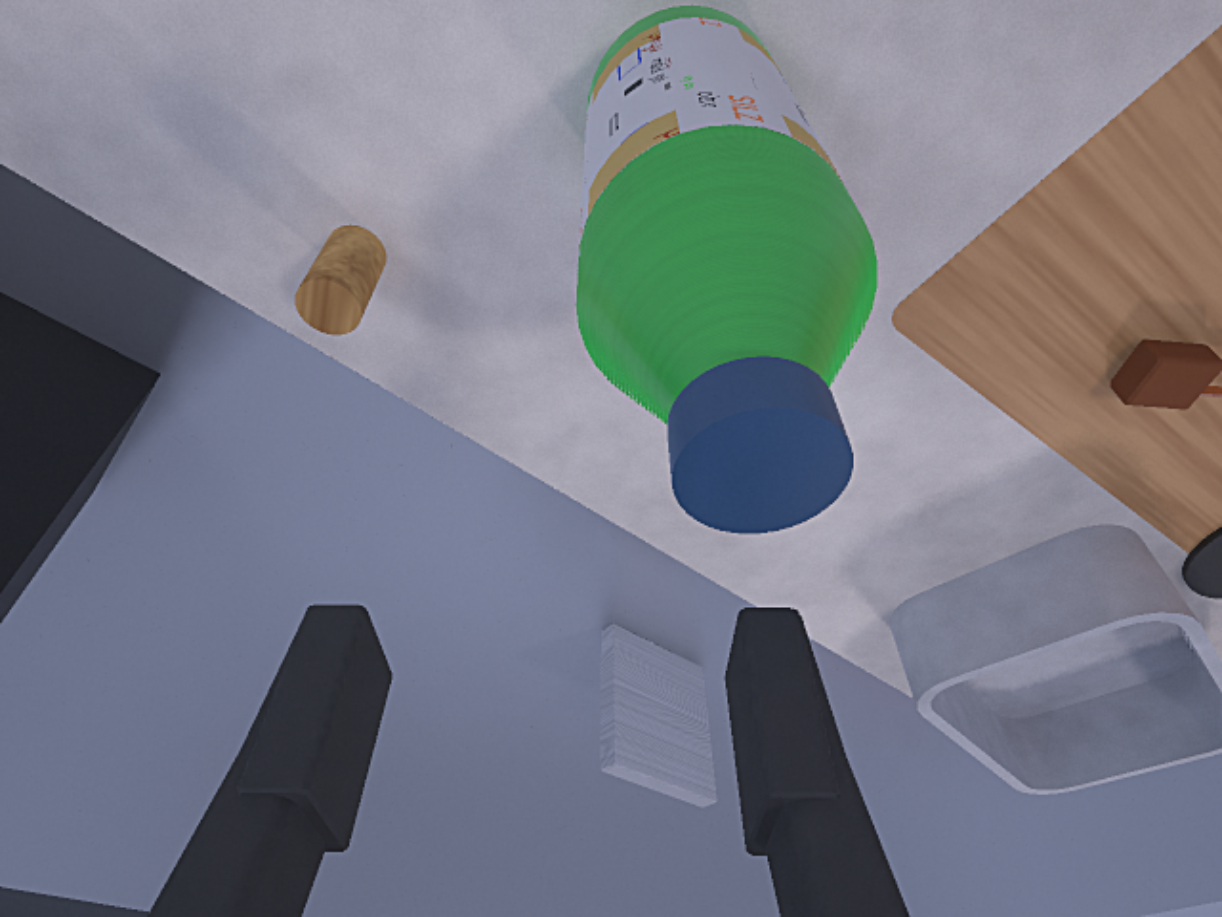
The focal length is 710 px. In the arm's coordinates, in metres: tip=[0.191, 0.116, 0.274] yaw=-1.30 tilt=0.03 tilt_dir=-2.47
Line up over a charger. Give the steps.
Charger: pixel (1167, 375)
Spot straight below the gripper: (581, 193)
Gap right in the image ≈ 0.243 m
Gap up in the image ≈ -0.071 m
Image right, in the arm's axes = (cos(yaw), sin(yaw)) = (cos(-1.30), sin(-1.30)) = (0.267, -0.964)
Image up, in the arm's axes = (-sin(yaw), cos(yaw)) = (0.964, 0.267)
Move = gap right · image right + gap up · image up = 0.243 · (0.267, -0.964) + (-0.071) · (0.964, 0.267) = (-0.004, -0.253) m
Goal = tip + move = (0.191, 0.116) + (-0.004, -0.253) = (0.187, -0.137) m
Length of the move = √((-0.004)² + (-0.253)²) = 0.253 m
Lined up to begin with (within 0.02 m)? 0.253 ≥ 0.02, so no
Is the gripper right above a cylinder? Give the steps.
Cylinder: pixel (340, 279)
Spot straight below the gripper: (581, 193)
Gap right in the image ≈ -0.081 m
Gap up in the image ≈ -0.014 m
Image right, in the arm's axes = (cos(yaw), sin(yaw)) = (cos(-1.30), sin(-1.30)) = (0.267, -0.964)
Image up, in the arm's axes = (-sin(yaw), cos(yaw)) = (0.964, 0.267)
Move = gap right · image right + gap up · image up = -0.081 · (0.267, -0.964) + (-0.014) · (0.964, 0.267) = (-0.035, 0.074) m
Goal = tip + move = (0.191, 0.116) + (-0.035, 0.074) = (0.156, 0.190) m
Length of the move = √((-0.035)² + 0.074²) = 0.082 m
Lined up (within 0.02 m)? 0.082 ≥ 0.02, so no
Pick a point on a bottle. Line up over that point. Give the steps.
Bottle: pixel (720, 268)
Spot straight below the gripper: (581, 193)
Gap right in the image ≈ 0.030 m
Gap up in the image ≈ 0.047 m, ignoring height (the point only appears below the landing spot because of the viewpoint)
Image right, in the arm's axes = (cos(yaw), sin(yaw)) = (cos(-1.30), sin(-1.30)) = (0.267, -0.964)
Image up, in the arm's axes = (-sin(yaw), cos(yaw)) = (0.964, 0.267)
Move = gap right · image right + gap up · image up = 0.030 · (0.267, -0.964) + 0.047 · (0.964, 0.267) = (0.053, -0.016) m
Goal = tip + move = (0.191, 0.116) + (0.053, -0.016) = (0.244, 0.100) m
Length of the move = √(0.053² + (-0.016)²) = 0.055 m
Lined up to begin with (within 0.02 m)? 0.055 ≥ 0.02, so no
